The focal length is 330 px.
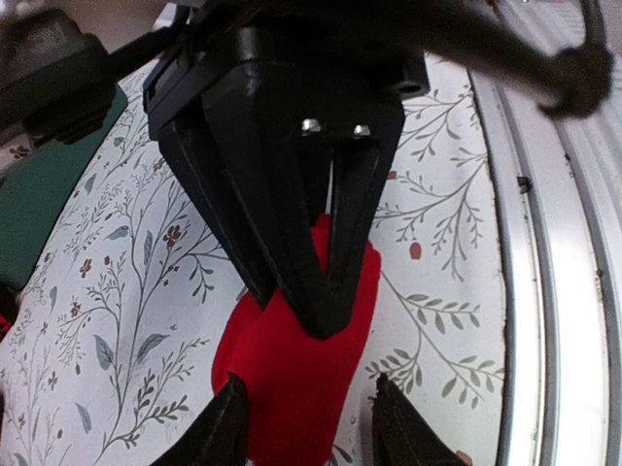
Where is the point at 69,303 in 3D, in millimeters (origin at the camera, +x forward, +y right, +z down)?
(208, -186, 58)

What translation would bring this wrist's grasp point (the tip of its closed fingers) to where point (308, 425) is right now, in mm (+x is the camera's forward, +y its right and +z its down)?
(0, 0, 12)

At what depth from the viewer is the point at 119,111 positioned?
0.365 m

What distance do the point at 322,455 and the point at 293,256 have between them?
7.2cm

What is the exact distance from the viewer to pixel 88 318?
19.0cm

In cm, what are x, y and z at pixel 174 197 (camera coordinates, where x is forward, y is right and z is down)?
(22.0, -9.4, -2.2)

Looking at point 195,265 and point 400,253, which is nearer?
point 400,253

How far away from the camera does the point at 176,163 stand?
0.100 meters

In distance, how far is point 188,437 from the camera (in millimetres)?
61

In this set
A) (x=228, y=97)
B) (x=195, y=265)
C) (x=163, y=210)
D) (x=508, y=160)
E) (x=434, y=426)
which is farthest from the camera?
(x=163, y=210)

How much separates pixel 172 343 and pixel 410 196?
0.463ft

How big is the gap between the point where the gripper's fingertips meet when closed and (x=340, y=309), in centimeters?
2.9

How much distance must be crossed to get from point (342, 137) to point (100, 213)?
252 millimetres

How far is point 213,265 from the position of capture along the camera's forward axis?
17.3 cm

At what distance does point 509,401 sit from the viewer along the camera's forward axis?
9.3 cm

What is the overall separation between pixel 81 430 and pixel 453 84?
318mm

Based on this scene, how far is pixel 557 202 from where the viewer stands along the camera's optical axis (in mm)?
122

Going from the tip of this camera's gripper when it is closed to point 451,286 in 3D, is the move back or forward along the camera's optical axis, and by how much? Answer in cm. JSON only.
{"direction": "forward", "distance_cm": 3.0}

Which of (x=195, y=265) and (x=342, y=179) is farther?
(x=195, y=265)

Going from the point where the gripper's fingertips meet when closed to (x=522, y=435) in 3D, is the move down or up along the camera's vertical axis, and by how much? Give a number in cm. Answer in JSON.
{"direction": "down", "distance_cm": 2.1}

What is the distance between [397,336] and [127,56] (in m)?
0.129

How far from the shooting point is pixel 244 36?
0.209 feet

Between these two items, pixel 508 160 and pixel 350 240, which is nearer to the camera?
pixel 350 240

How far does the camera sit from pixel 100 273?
20.9 centimetres

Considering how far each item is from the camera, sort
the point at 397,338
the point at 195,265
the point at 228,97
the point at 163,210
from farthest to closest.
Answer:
the point at 163,210, the point at 195,265, the point at 397,338, the point at 228,97

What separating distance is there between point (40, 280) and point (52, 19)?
0.303 m

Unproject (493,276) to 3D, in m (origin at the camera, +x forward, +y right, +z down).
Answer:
(0.119, 0.075, 0.019)
